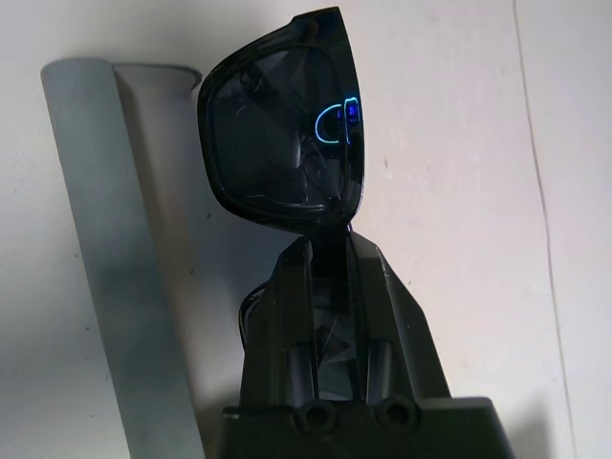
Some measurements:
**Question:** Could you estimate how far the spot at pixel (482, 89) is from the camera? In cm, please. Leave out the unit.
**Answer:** 29.3

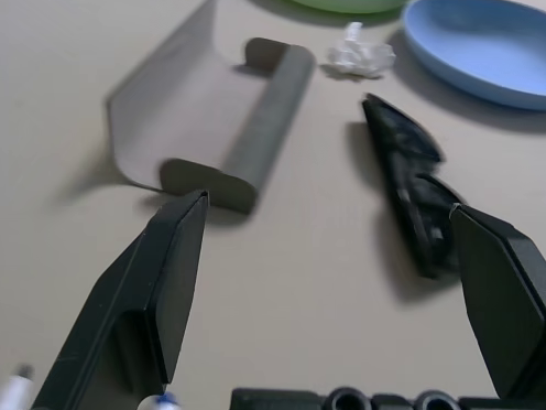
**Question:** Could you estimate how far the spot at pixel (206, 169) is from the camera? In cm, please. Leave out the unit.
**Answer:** 23.6

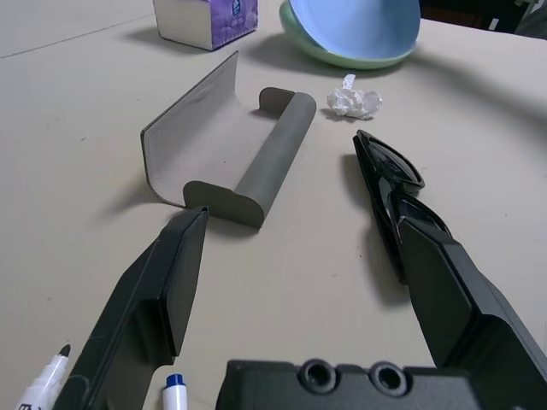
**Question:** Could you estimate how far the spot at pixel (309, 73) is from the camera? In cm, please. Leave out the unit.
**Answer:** 42.8

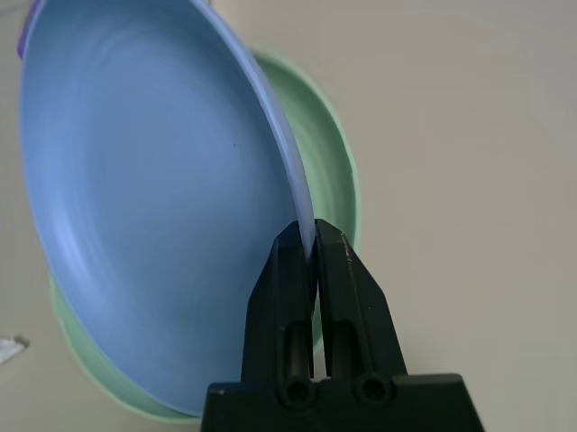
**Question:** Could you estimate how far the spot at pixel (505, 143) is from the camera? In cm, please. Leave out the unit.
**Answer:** 20.1

